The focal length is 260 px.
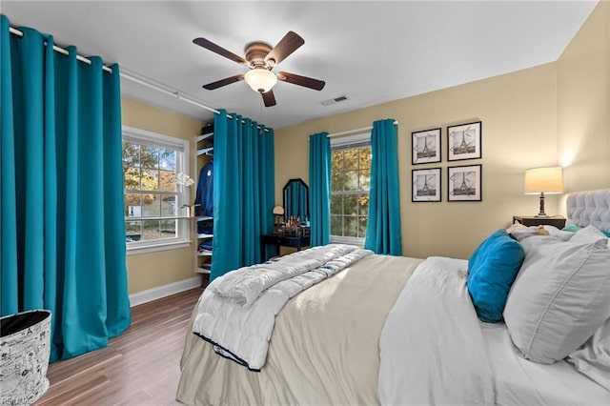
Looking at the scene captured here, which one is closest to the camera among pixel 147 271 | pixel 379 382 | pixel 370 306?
pixel 379 382

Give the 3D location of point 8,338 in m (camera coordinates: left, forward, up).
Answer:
(1.67, 1.47, -0.77)

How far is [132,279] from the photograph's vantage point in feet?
10.2

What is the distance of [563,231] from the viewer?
164 centimetres

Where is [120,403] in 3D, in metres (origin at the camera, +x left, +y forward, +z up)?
(1.12, 1.58, -1.22)

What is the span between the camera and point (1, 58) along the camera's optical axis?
5.88 ft

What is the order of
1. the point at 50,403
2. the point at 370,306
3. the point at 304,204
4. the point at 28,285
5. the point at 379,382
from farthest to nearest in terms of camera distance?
the point at 304,204, the point at 28,285, the point at 50,403, the point at 370,306, the point at 379,382

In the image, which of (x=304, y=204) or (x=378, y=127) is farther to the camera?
(x=304, y=204)

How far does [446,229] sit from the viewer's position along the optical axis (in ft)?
10.1

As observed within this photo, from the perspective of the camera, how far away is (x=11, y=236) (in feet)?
5.96

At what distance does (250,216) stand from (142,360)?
7.15 ft

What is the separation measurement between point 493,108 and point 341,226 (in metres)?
2.31

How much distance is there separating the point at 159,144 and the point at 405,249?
3.52 meters

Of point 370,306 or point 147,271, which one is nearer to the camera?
point 370,306

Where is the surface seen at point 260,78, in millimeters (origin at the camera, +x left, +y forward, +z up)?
(358, 2100, 1004)

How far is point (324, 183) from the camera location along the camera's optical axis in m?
3.82

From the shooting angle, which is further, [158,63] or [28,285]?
[158,63]

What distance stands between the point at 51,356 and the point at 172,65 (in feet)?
8.68

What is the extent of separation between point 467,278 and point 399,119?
2.42 meters

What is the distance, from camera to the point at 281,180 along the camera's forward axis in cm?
446

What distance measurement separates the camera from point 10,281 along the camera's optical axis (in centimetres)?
179

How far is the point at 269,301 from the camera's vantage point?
1.37 metres

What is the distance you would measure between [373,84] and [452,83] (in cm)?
89
